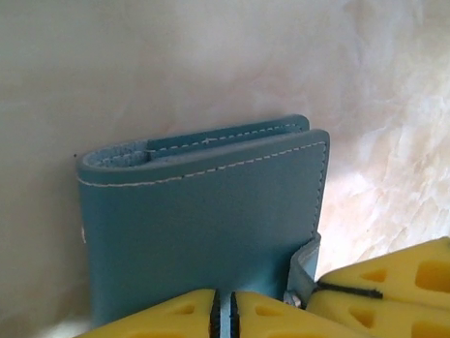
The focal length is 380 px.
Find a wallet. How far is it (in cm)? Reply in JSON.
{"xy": [206, 209], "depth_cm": 8.5}
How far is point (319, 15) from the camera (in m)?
0.12
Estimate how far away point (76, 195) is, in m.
0.09
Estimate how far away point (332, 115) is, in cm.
14.4
